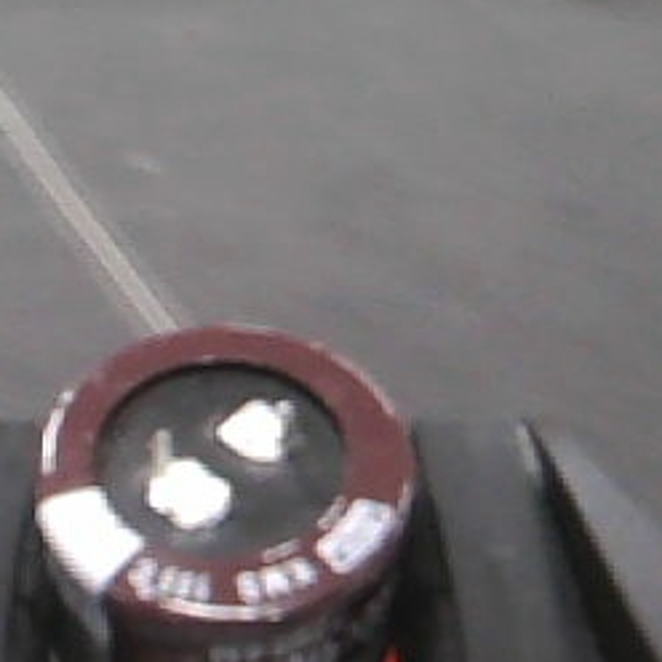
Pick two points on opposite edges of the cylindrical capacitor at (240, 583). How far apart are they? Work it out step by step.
Physical size ≈ 2.7 cm
Edges: (46, 583), (396, 583)
Size in pixels = 396 − 46 = 350 px
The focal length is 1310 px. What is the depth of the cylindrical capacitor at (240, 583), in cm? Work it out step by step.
Distance from the camera = focal length × physical size / size in pixels = 1310 × 2.7 / 350 = 10.1 cm
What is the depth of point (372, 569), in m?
0.098
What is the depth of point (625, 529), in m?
0.099
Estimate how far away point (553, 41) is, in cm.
116.5
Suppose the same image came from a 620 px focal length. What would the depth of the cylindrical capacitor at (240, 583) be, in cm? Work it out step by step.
Distance from the camera = focal length × physical size / size in pixels = 620 × 2.7 / 350 = 4.8 cm
